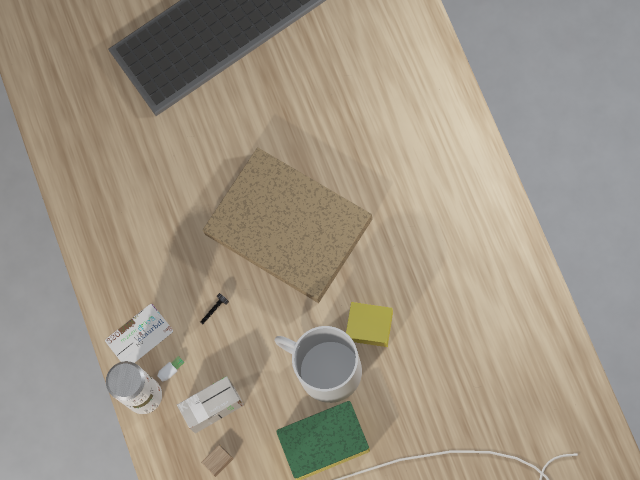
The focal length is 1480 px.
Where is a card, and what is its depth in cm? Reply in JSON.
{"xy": [139, 335], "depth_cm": 211.5}
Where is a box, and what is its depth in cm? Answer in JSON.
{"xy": [210, 405], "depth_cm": 203.0}
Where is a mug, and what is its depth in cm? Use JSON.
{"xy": [325, 363], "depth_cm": 208.0}
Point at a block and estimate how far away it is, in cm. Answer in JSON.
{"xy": [369, 324], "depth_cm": 206.3}
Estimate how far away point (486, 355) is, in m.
2.068
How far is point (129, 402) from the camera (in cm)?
197.9
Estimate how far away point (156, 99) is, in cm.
219.0
